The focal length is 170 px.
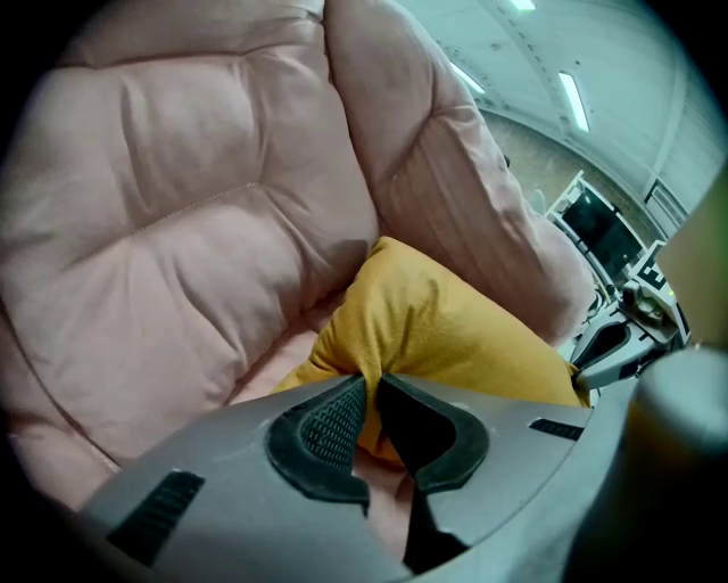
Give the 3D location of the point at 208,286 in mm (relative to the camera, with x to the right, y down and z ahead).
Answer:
(-112, -4, 96)

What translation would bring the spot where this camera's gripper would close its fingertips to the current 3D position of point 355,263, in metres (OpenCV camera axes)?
(-0.024, -0.087, 0.095)

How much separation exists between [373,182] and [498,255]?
6.97 inches

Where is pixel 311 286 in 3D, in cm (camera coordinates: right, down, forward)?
(-6.0, -0.6, 17.3)

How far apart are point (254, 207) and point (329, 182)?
78mm

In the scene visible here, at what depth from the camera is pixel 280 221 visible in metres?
0.137

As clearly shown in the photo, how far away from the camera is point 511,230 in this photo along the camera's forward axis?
160mm

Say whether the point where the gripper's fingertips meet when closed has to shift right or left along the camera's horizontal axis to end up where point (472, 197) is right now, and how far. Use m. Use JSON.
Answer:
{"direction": "right", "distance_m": 0.112}

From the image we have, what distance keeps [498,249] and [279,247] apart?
231 mm

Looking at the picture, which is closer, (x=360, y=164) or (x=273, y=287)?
(x=273, y=287)

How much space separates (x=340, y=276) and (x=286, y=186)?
10.8 cm

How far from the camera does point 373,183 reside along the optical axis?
0.200 metres

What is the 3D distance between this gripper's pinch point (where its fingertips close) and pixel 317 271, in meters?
0.114

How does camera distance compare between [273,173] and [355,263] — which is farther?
[355,263]

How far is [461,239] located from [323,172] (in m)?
0.170

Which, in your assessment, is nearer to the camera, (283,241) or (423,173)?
(283,241)

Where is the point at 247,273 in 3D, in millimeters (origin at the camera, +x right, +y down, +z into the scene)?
(-94, -14, 118)

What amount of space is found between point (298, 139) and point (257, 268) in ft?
0.409

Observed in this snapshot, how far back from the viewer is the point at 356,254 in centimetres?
20.0

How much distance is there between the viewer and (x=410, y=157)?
18.4 centimetres

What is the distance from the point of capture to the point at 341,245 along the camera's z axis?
18.2cm

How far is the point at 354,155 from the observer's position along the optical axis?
17.0 cm

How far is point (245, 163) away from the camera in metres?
0.104

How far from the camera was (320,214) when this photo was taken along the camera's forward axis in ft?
0.520
